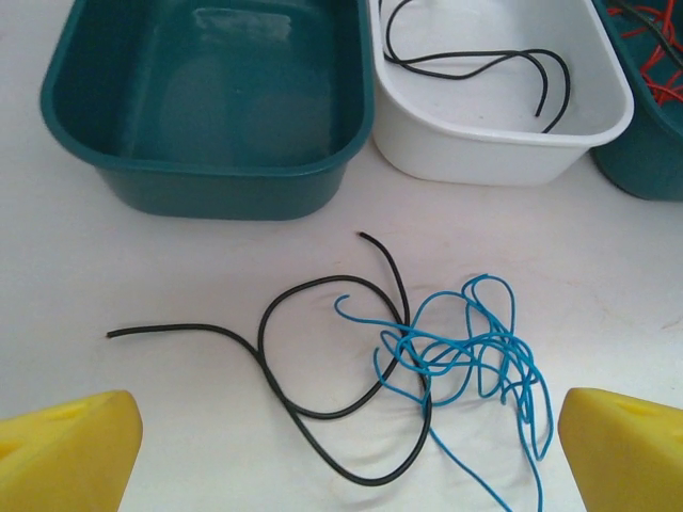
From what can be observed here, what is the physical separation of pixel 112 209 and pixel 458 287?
8.35 inches

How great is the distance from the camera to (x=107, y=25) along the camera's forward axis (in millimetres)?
252

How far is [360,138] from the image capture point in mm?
212

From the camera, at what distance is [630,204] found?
303 mm

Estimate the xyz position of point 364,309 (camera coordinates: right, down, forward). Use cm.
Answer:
(1.3, 3.1, 24.0)

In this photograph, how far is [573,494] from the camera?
0.21 metres

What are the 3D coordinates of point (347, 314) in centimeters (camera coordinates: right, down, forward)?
(0.3, 3.3, 23.8)

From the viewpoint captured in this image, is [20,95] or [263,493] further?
[20,95]

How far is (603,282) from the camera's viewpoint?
0.27 m

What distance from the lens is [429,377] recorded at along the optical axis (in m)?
0.22

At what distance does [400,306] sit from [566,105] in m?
0.20

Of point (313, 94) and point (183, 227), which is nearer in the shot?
point (183, 227)

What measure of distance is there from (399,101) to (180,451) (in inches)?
8.22

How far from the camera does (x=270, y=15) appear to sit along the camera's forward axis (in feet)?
1.12

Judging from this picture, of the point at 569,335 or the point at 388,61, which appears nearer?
the point at 569,335

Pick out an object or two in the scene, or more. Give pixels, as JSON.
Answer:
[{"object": "blue cable", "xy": [470, 347]}, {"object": "loose black cable", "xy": [321, 414]}, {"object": "black wire", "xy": [470, 59]}]

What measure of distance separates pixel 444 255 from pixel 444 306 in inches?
1.34

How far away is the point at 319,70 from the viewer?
1.043 feet
